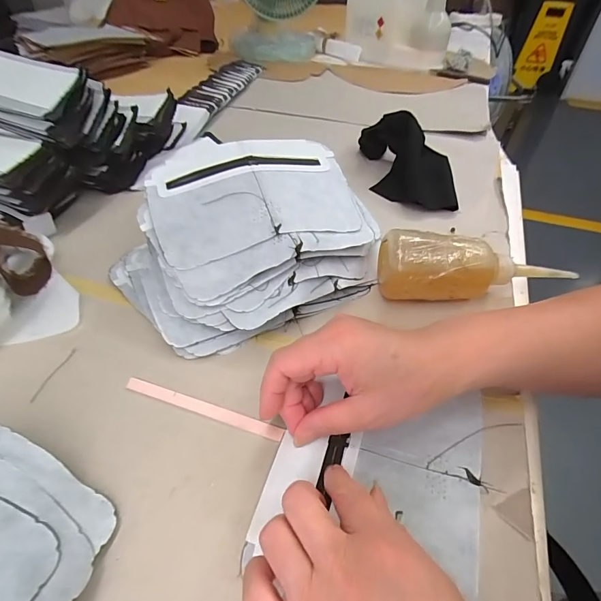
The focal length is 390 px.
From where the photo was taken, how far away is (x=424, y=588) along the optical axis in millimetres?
168

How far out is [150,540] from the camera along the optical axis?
23.2cm

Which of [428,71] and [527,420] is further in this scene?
[428,71]

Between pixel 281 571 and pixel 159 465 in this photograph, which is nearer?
pixel 281 571

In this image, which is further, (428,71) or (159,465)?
(428,71)

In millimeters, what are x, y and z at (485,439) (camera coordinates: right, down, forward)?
(131, 98, 274)

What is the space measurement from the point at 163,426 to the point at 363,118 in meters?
0.792

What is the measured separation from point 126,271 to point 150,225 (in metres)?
0.068

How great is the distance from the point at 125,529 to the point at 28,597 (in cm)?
5.7

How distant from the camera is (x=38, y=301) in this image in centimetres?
36.8

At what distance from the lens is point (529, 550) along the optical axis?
22.3 centimetres

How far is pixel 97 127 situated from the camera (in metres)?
0.444

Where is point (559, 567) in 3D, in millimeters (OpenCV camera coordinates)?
(219, 226, 326)

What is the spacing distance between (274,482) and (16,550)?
14.2 cm

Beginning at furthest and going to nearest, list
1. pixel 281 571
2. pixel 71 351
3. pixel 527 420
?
pixel 71 351
pixel 527 420
pixel 281 571

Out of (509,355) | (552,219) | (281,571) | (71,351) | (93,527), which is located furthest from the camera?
(552,219)

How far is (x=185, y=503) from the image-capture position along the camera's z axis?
247 millimetres

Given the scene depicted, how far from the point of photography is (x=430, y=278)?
1.113ft

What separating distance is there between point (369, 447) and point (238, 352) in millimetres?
133

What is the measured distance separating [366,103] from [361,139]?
1.025 feet

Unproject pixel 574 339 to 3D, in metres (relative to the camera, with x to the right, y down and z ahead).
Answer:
(0.182, 0.026, 0.256)

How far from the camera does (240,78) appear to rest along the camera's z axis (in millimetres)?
840

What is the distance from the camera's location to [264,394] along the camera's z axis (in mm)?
254
